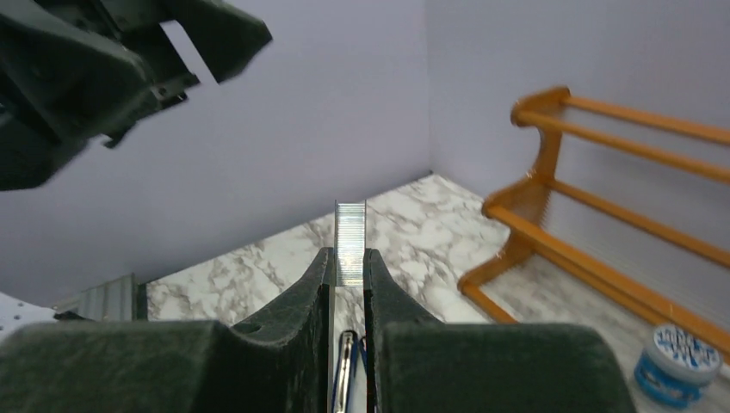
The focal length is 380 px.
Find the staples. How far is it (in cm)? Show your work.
Position in the image: (350, 243)
Endpoints: (335, 244), (364, 245)
Size in the image = √((364 - 335)² + (245 - 244)²) = 29 px
Physical size ≈ 1.1 cm
Depth = focal length · physical size / size in the image = 380 · 1.1 / 29 = 14.4 cm
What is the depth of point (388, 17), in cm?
77.9
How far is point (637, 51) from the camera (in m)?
0.473
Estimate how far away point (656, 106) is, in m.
0.475
